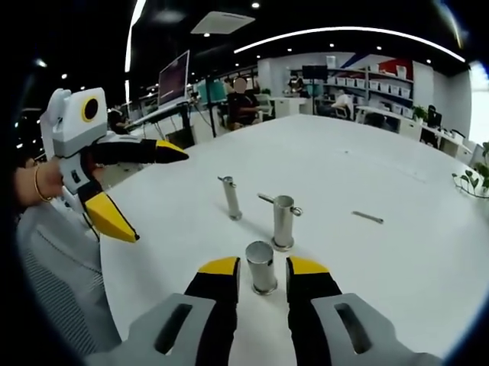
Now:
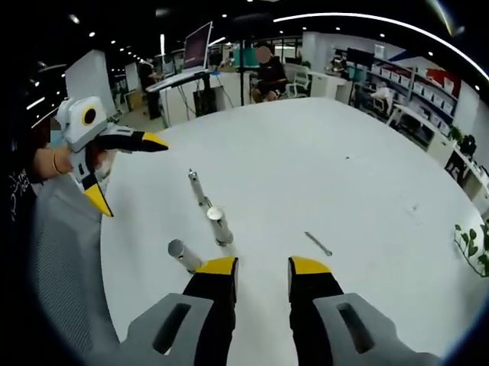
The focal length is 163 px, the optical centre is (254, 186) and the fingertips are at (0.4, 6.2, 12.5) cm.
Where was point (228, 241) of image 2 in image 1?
[290, 245]
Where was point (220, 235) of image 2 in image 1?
[282, 239]
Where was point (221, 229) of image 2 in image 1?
[282, 230]
